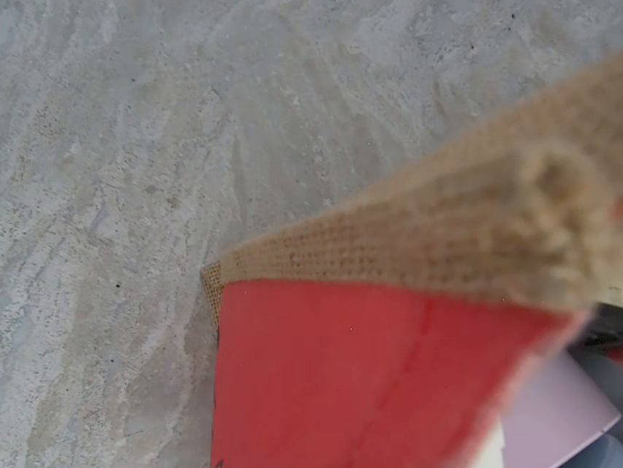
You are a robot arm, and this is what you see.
I'd like the distance from the camera to pixel (87,329).
Relative to the camera, pixel (87,329) sits at a depth of 25.7 cm.

Is pixel (208,292) more in the foreground than pixel (417,43)?
yes

Please verify whether the lens is less than 60 cm from pixel (58,102).
yes

I want to know how far pixel (40,465) is from the camera.
The camera's distance to pixel (40,465) comes out to 24.0 cm.

